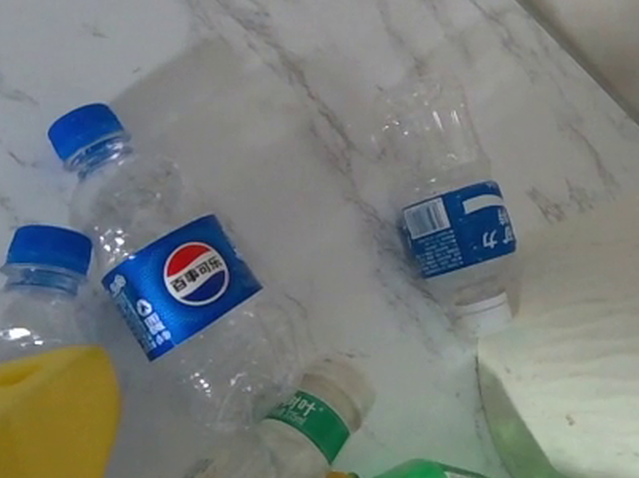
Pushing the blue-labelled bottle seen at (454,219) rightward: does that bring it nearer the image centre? No
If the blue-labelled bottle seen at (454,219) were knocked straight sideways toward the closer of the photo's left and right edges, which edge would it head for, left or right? Right
